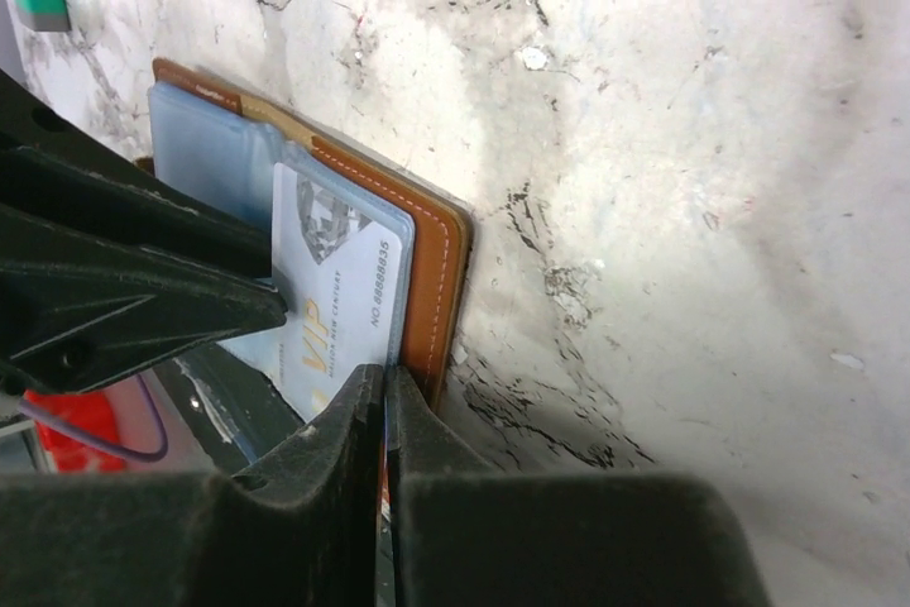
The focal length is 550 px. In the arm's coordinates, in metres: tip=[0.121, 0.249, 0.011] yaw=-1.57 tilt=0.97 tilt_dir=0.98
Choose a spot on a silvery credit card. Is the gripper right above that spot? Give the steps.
Silvery credit card: pixel (339, 297)
Going straight down, the gripper lands at: (404, 369)
Offset right in the image ≈ -0.016 m
Offset up in the image ≈ 0.019 m
Image right, in the arm's axes = (cos(yaw), sin(yaw)) = (cos(-1.57), sin(-1.57)) = (0.001, -1.000)
Image up, in the arm's axes = (-sin(yaw), cos(yaw)) = (1.000, 0.001)
Move = offset right · image right + offset up · image up = -0.016 · (0.001, -1.000) + 0.019 · (1.000, 0.001) = (0.019, 0.016) m
Goal = tip + move = (0.121, 0.249) + (0.019, 0.016) = (0.140, 0.265) m
Length of the move = √(0.019² + 0.016²) = 0.025 m
Lined up (within 0.02 m)? 0.025 ≥ 0.02, so no
